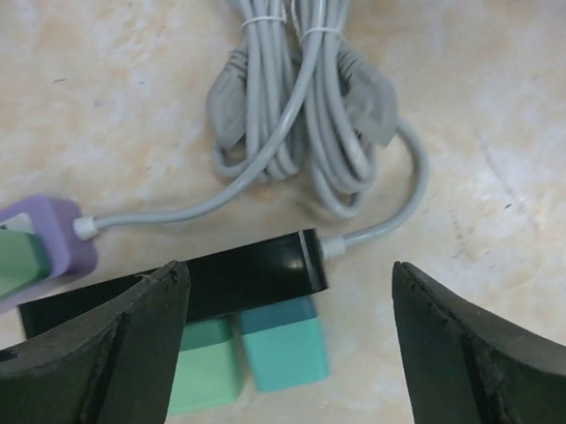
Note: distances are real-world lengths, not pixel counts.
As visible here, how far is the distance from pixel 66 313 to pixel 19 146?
12.8cm

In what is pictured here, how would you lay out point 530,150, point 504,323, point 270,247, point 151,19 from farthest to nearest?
point 151,19, point 530,150, point 270,247, point 504,323

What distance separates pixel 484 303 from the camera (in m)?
0.251

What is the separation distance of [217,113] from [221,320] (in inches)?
4.42

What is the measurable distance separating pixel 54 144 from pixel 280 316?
181mm

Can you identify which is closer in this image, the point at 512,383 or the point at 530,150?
the point at 512,383

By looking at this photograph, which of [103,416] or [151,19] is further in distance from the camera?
[151,19]

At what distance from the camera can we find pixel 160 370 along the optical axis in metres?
0.118

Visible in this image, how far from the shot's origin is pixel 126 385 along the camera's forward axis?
0.094 metres

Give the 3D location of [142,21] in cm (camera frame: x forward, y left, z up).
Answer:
(28.9, 9.0, 12.2)

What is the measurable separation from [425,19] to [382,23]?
2.6 centimetres

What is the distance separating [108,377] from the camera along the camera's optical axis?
8.5cm

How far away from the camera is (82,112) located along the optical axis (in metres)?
0.286

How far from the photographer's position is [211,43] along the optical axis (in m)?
0.283

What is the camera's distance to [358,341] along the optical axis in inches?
10.04

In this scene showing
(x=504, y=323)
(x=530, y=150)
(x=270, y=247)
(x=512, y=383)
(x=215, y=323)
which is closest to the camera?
(x=512, y=383)

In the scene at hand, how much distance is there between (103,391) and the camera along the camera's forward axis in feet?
0.270

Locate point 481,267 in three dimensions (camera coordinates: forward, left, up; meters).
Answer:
(0.253, -0.113, -0.032)

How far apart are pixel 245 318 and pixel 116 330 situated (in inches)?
5.86

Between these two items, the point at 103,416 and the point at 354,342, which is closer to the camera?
the point at 103,416

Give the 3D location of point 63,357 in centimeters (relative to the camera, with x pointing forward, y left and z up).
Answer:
(7.4, 3.6, -2.4)

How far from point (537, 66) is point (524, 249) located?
10.9 centimetres

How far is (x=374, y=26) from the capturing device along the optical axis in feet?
0.900
